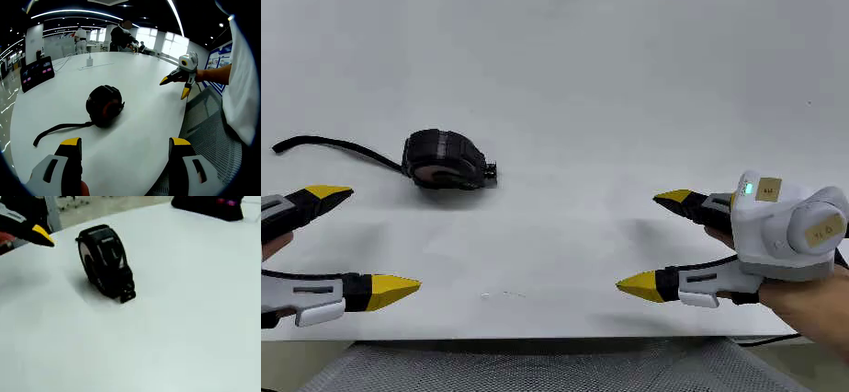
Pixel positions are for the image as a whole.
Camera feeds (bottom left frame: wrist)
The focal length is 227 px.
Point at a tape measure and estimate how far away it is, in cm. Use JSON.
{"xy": [104, 257], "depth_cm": 27.5}
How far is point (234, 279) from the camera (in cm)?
30.2
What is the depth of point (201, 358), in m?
0.21
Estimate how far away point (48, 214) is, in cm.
98.7
